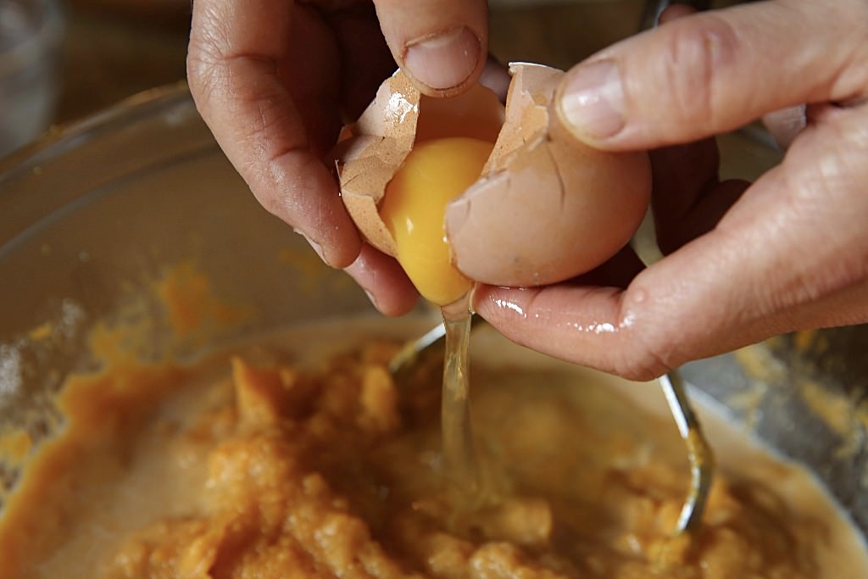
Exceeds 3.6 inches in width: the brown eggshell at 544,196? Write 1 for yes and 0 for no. 0
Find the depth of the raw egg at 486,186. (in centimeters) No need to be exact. approx. 28 centimeters
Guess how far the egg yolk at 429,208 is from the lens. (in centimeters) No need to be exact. approx. 30 centimeters
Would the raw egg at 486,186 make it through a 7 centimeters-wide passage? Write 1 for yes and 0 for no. 1
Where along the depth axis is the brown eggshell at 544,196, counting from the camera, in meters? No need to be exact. approx. 0.28 meters
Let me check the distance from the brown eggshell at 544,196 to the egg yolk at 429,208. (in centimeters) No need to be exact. approx. 3 centimeters
